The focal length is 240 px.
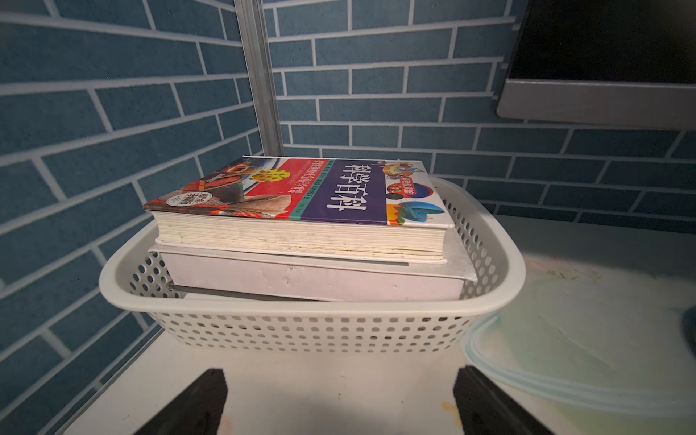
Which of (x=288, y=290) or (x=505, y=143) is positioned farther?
(x=505, y=143)

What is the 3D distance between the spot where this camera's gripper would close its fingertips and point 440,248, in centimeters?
13.0

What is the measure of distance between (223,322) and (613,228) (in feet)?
1.822

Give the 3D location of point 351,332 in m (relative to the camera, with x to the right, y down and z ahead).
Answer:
(0.009, 0.075, 0.198)

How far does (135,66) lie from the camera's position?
25.9cm

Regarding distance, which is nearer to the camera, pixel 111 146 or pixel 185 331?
pixel 185 331

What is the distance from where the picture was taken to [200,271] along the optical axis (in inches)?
9.17

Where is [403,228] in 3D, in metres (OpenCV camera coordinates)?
(0.049, -0.004, 0.190)

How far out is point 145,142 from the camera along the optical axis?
277mm

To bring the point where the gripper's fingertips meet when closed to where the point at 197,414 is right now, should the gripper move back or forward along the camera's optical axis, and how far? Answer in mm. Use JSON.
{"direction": "back", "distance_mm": 20}

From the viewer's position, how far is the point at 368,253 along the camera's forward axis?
20.3 centimetres

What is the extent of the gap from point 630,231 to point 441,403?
1.388 feet

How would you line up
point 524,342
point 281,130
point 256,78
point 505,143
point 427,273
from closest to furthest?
point 427,273 → point 524,342 → point 505,143 → point 256,78 → point 281,130

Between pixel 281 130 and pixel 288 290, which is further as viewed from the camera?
pixel 281 130

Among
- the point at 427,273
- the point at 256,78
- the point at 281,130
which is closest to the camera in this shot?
the point at 427,273

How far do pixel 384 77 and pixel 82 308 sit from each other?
47.7 centimetres

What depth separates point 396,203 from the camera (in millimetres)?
217

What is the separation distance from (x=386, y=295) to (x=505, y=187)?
36.4 centimetres

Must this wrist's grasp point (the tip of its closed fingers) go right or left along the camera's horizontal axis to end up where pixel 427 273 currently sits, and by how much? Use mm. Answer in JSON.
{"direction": "right", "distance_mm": 67}

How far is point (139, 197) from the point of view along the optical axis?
0.277 metres

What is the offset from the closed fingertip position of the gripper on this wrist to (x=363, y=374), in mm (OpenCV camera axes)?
(20, 66, 120)

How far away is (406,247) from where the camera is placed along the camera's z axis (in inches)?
7.69

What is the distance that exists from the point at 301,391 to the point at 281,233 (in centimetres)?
12.5

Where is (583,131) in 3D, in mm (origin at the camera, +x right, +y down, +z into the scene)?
(366, -144, 367)

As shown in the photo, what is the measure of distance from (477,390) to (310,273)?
0.146 metres

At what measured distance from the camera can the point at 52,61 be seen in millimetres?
200

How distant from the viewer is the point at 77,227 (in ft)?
0.747
